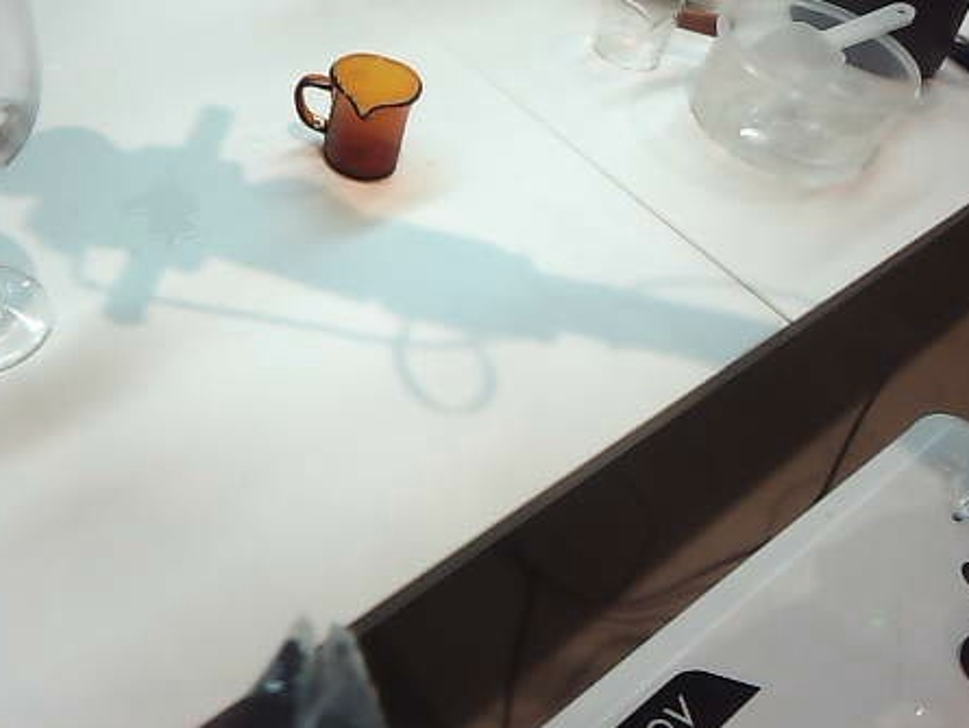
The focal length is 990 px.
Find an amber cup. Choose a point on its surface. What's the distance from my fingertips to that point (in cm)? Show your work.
Where the fingertips would meet: pixel (313, 678), depth ~ 9.5 cm
Amber cup: pixel (375, 92), depth ~ 63.5 cm
Forward = object depth - fingertip depth = 63.5 - 9.5 = 54.0 cm
Right of the fingertips ~ -1.3 cm
Down from the fingertips ~ -15.9 cm
Total distance = sqrt(forward**2 + right**2 + down**2) = sqrt(54.0**2 + (-1.3)**2 + (-15.9)**2) = 56.3 cm
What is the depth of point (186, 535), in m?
0.44
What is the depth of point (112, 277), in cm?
54.3
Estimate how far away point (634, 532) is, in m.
1.22
